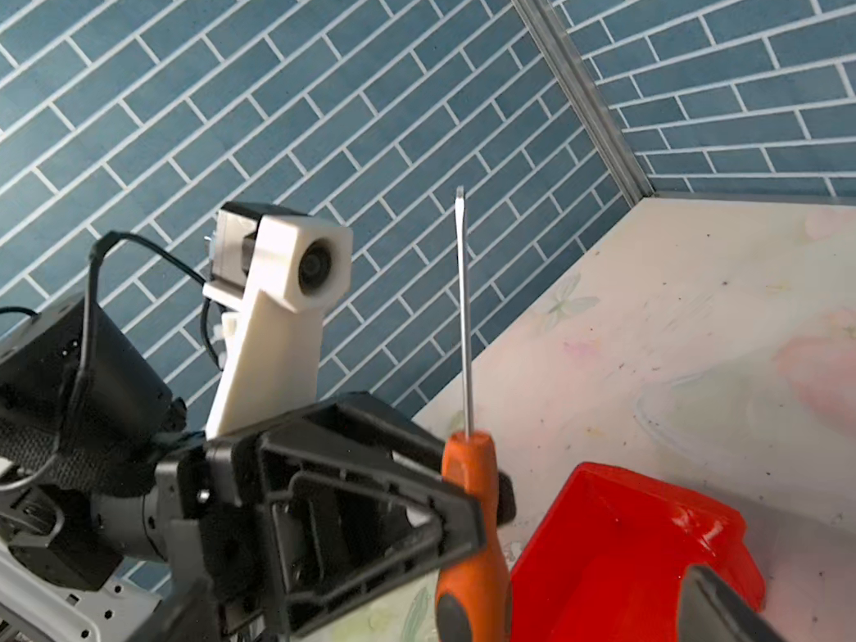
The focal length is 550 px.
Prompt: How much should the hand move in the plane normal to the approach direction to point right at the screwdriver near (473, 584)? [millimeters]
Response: To center the screwdriver near (473, 584) on the tool axis, the gripper moves 14 millimeters right and 75 millimeters down.

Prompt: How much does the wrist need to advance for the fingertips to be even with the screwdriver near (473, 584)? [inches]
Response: Along the gripper's pointing direction, the screwdriver near (473, 584) lies ahead of the fingertips by 2.2 inches.

